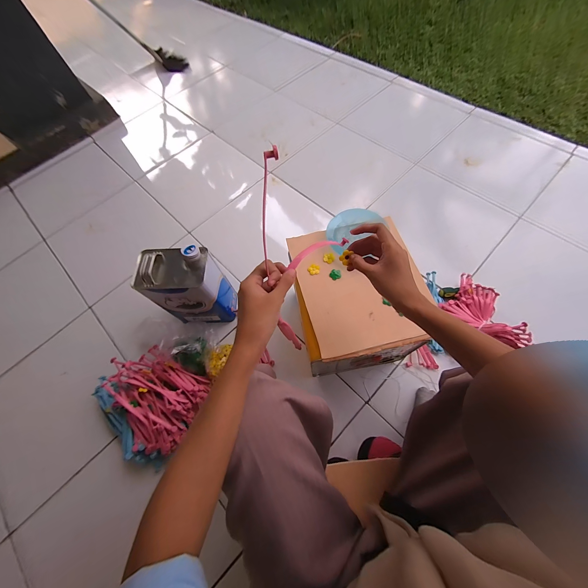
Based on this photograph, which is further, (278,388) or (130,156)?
(130,156)

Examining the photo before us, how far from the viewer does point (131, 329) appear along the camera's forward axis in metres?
0.757

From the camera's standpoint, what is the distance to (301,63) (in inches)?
51.28

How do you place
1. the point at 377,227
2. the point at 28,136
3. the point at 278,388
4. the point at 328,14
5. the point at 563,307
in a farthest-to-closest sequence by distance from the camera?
1. the point at 328,14
2. the point at 28,136
3. the point at 563,307
4. the point at 377,227
5. the point at 278,388

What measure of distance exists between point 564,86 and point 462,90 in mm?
505

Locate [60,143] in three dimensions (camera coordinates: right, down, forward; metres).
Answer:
(-1.005, -0.645, 1.097)

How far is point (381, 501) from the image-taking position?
43.6 centimetres

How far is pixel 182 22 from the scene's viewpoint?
5.418 ft

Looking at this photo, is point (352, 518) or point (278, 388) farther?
point (352, 518)

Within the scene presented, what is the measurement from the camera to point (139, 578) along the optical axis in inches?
7.60

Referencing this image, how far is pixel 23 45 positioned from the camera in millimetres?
927

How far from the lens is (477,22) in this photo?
1.668 meters

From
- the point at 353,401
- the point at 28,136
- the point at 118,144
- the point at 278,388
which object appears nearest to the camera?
the point at 278,388

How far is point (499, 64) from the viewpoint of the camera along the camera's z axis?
1505 millimetres

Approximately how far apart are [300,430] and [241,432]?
0.263 ft

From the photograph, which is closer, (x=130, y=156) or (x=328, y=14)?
(x=130, y=156)

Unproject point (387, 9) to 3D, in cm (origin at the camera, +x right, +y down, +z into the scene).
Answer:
(63.1, -192.4, 172.5)

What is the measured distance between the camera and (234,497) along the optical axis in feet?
0.913

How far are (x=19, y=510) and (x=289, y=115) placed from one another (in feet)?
4.900

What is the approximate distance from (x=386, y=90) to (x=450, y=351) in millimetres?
1369

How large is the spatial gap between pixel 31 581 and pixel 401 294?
0.930 metres

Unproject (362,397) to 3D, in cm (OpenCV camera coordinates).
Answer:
(17.3, 26.2, 64.5)

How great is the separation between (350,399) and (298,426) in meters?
0.370
